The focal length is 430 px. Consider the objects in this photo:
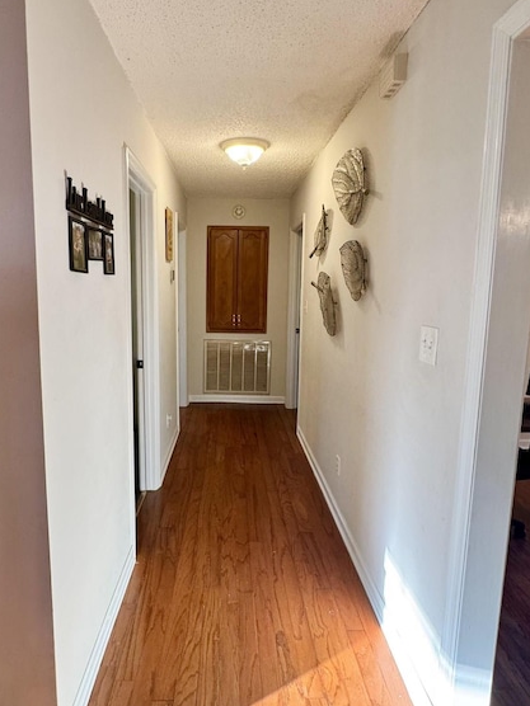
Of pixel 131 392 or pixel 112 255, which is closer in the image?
pixel 112 255

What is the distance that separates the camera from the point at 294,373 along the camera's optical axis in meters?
4.97

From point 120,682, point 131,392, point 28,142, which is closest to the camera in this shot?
point 28,142

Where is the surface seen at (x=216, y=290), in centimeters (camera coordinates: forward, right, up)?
(498, -59, 73)

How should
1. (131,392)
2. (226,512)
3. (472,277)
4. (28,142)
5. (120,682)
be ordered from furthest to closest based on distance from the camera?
1. (226,512)
2. (131,392)
3. (120,682)
4. (472,277)
5. (28,142)

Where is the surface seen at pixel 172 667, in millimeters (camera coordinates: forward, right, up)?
(1595, -351, -1157)

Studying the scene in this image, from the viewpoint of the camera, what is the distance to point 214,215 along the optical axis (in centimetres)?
486

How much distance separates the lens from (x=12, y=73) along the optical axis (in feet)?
3.22

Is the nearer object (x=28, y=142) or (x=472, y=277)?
(x=28, y=142)

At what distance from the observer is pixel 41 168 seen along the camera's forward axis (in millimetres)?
1061

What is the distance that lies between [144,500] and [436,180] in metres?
2.42

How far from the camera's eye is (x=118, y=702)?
4.75 ft

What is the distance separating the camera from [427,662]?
1493mm

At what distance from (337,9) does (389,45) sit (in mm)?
356

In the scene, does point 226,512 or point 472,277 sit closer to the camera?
point 472,277

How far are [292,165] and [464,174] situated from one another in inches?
101

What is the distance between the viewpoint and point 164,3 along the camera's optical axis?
1462 mm

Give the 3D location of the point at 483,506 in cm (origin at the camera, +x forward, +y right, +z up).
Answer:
(127, 60, -42)

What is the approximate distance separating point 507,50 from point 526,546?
7.96ft

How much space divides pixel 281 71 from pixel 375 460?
1832mm

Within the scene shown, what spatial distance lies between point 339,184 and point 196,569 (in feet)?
6.94

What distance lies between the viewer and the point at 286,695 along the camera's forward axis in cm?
153

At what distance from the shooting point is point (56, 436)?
1.19 meters
